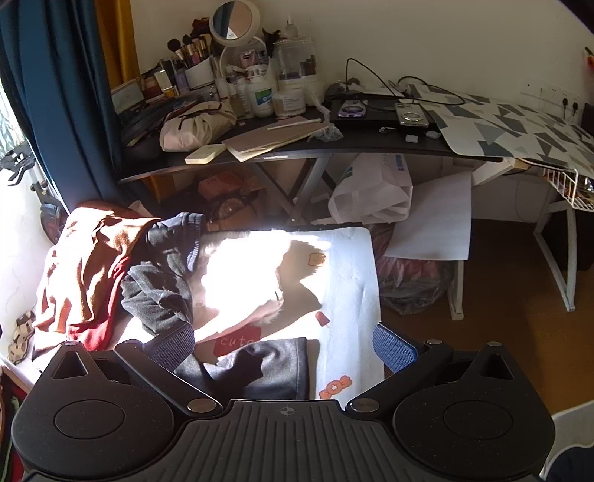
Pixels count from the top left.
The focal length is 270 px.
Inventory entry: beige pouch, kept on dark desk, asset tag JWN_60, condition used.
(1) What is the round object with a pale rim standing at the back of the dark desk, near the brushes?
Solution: a mirror
(2) Which one is farther, camera-wise: the beige pouch near <193, 125> or pixel <267, 353>?
Solution: the beige pouch near <193, 125>
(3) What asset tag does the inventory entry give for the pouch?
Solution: JWN_60
(4) Say how far pixel <227, 228> is from the beige pouch near <193, 125>. Roughly is fine.
Solution: 46 centimeters
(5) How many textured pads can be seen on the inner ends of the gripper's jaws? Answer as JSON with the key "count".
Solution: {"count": 2}
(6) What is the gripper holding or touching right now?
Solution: The gripper isn't holding anything; its jaws are open and empty.
